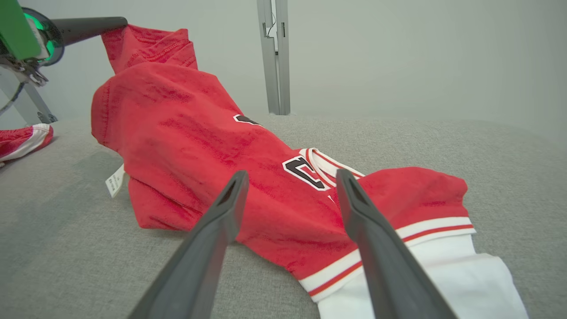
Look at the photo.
Operator: Estimate, in the real 3D scene, the distance from the point at (260,301) to the point at (389,48).
Robot: 65.4 cm
Operator: Let me know the depth of the point at (305,274).
Robot: 16.1 cm
Operator: Relative to the camera, is the point at (260,301) nearer than the point at (389,48)?
Robot: yes
Operator: Verify: the point at (295,210) has smaller depth from the camera than the point at (55,204).
Robot: yes
Operator: Need depth of the point at (325,87) from the camera.
Robot: 66.7 cm
Operator: What depth would a depth sensor at the camera report for the point at (438,76)?
Robot: 59.7 cm
Operator: dist the point at (305,274) to the point at (438,76)?
Robot: 68.0 cm
